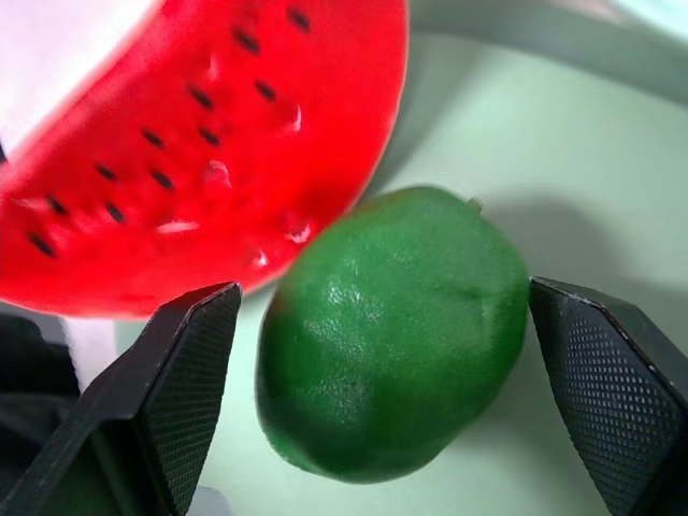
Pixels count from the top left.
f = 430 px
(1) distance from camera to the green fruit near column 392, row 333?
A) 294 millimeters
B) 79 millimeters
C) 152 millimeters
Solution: B) 79 millimeters
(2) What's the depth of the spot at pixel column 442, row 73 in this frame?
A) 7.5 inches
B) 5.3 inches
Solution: B) 5.3 inches
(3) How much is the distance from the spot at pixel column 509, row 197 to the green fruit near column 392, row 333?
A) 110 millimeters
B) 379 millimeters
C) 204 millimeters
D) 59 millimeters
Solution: D) 59 millimeters
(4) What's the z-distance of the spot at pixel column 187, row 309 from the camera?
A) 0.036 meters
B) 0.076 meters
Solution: B) 0.076 meters
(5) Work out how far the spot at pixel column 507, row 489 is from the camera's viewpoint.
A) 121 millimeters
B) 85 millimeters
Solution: B) 85 millimeters
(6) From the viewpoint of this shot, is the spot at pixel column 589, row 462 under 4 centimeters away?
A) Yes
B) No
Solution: B) No
